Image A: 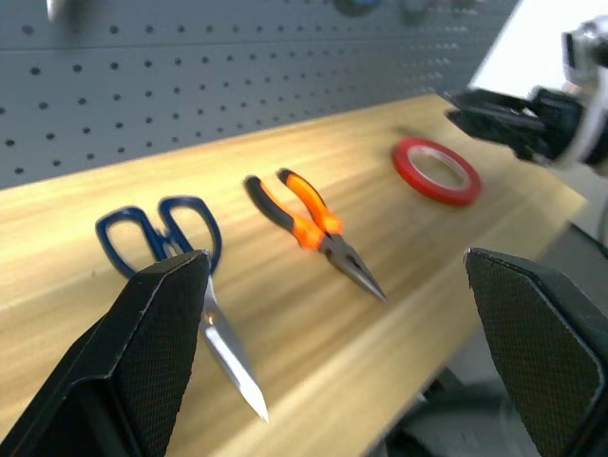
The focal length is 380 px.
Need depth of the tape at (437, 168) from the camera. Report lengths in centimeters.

47.6

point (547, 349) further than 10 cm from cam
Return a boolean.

False

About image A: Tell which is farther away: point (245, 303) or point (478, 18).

point (478, 18)

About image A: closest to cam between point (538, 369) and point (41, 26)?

point (538, 369)

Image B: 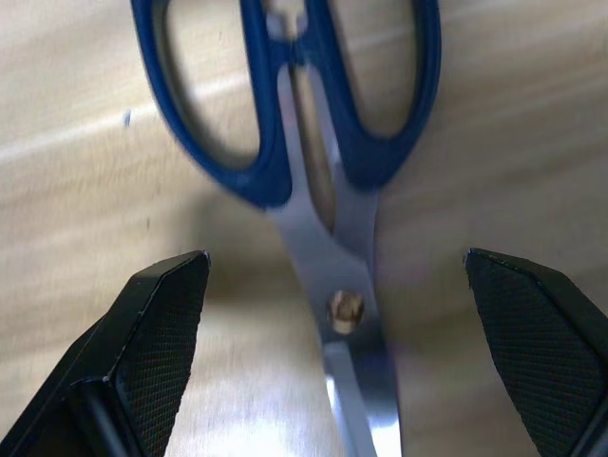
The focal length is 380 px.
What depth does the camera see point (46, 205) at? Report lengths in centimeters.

12.3

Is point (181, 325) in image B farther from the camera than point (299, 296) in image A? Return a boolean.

False

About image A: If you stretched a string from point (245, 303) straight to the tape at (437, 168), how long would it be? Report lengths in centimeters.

32.1

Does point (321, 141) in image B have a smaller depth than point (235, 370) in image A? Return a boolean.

True

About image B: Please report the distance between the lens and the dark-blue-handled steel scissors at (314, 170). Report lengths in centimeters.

11.2

